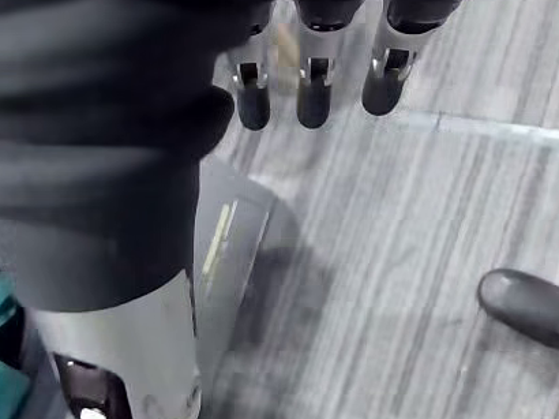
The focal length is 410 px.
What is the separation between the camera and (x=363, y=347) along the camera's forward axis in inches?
22.08

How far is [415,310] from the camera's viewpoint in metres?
0.548

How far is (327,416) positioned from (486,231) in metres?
0.323

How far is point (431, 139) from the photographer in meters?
0.586

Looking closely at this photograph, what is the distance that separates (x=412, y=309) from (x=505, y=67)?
0.349 metres

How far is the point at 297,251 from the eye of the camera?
0.628 meters

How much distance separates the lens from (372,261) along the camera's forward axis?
0.582 m

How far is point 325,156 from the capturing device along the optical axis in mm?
645

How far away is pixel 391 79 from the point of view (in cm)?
16.1

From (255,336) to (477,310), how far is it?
0.310 metres

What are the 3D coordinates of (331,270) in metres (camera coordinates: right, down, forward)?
(0.076, 0.089, 0.601)

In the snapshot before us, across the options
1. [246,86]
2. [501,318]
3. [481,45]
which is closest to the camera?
[246,86]

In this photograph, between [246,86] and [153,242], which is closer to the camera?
[153,242]

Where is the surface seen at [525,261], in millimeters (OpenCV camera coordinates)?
(302, 64, 515)

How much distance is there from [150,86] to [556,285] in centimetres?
57.7

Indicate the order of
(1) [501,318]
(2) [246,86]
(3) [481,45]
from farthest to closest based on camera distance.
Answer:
1. (3) [481,45]
2. (1) [501,318]
3. (2) [246,86]

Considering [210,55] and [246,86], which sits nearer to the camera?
[210,55]

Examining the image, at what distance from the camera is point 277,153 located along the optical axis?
0.680m

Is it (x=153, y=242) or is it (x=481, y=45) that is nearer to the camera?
(x=153, y=242)

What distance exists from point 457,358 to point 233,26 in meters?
0.557

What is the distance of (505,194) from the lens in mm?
538

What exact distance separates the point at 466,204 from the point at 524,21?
0.263m

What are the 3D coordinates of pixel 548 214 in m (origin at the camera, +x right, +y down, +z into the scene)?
(0.331, 0.007, 0.516)
